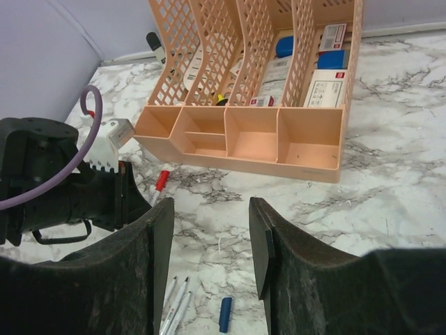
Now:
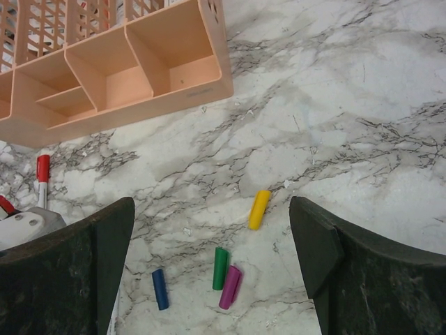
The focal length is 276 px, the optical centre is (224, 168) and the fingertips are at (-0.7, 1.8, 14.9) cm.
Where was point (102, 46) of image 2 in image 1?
[253, 114]
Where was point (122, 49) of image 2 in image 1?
[266, 120]
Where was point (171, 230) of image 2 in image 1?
[249, 270]
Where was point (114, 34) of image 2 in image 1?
[268, 110]
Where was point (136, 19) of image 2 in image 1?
[289, 107]
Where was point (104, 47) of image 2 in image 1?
[254, 114]
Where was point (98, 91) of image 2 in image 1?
[232, 141]
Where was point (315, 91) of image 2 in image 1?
[412, 206]
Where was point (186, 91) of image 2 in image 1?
[304, 168]
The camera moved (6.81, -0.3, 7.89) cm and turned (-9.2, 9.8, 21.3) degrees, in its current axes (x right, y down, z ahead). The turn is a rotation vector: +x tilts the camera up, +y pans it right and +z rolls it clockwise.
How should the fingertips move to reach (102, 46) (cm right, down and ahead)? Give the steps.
Same point in image 1: (253, 114)
Lens distortion: small
Without the rotation = (253, 114) rotated by (9.2, -9.8, -21.3) degrees = (176, 68)
Parallax in x = 176 − 102 = 74 px
Pixels from centre = 176 − 224 = -48 px
Depth = (focal length × move right − pixels from centre × move ahead) / parallax = (276 × 6.81 − (-48) × 7.89) / 74 = (1879.56 − (-378.72)) / 74 = 2258.28 / 74 = 30.5 cm
Right of the camera ≈ -13.7 cm
Down from the camera ≈ -13.7 cm
Offset = (right, down, depth) − fingertips = (-13.7, -13.7, 30.5) − (-0.7, 1.8, 14.9) = (-13.0, -15.5, 15.6) cm
Is that point where the fingertips would close? no
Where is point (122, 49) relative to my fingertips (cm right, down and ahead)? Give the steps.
Same point in image 1: (266, 120)
Lens distortion: small
Without the rotation = (266, 120) rotated by (9.2, -9.8, -21.3) degrees = (191, 70)
Parallax in x = 191 − 122 = 69 px
Pixels from centre = 191 − 224 = -33 px
Depth = (focal length × move right − pixels from centre × move ahead) / parallax = (276 × 6.81 − (-33) × 7.89) / 69 = (1879.56 − (-260.37)) / 69 = 2139.93 / 69 = 31.0 cm
Right of the camera ≈ -11.6 cm
Down from the camera ≈ -13.6 cm
Offset = (right, down, depth) − fingertips = (-11.6, -13.6, 31.0) − (-0.7, 1.8, 14.9) = (-10.9, -15.4, 16.1) cm
Is that point where the fingertips would close? no
